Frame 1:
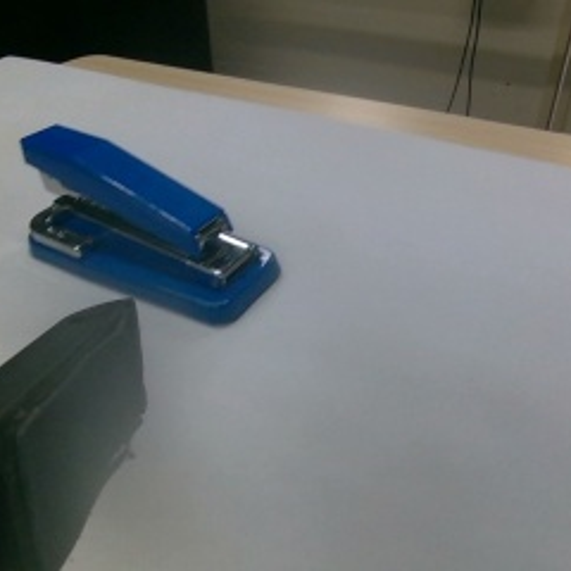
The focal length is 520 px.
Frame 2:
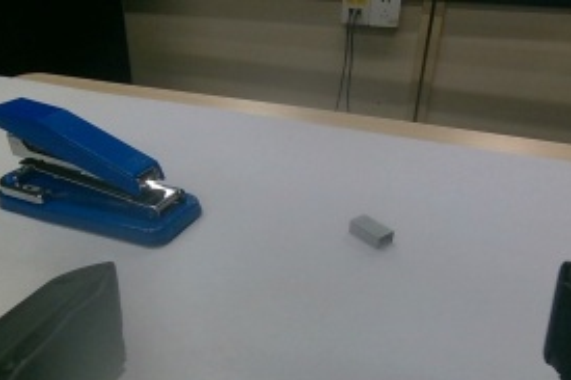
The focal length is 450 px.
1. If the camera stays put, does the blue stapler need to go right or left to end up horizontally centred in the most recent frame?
Right
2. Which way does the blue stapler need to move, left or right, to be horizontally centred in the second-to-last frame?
Right
